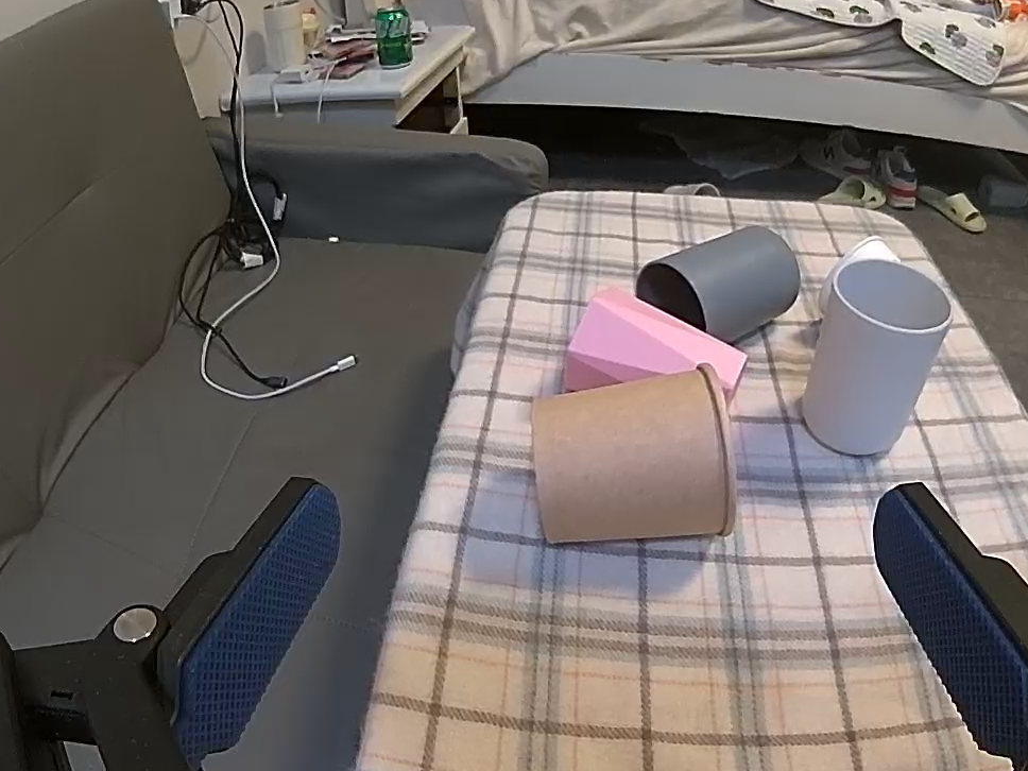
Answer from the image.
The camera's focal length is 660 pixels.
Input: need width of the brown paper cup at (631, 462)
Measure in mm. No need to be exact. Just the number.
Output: 88
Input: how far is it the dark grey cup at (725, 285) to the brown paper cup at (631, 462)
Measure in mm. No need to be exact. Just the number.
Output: 170
